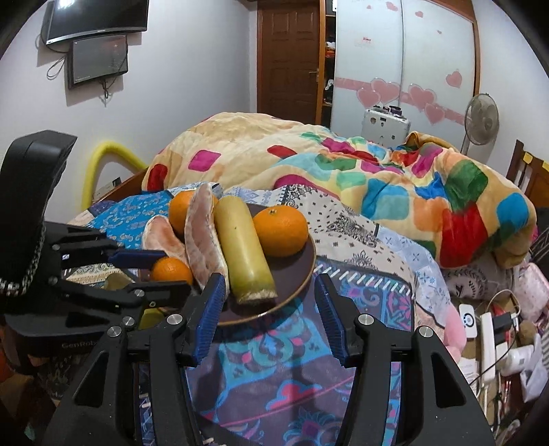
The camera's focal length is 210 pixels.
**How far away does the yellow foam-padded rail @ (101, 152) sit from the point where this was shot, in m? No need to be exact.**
0.90

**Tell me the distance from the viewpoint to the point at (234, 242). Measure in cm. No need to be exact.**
18

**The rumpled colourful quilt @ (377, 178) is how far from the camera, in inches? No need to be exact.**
19

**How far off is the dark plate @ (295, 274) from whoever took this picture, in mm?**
199

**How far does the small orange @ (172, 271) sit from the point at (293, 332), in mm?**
113

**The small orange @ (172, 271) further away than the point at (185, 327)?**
Yes

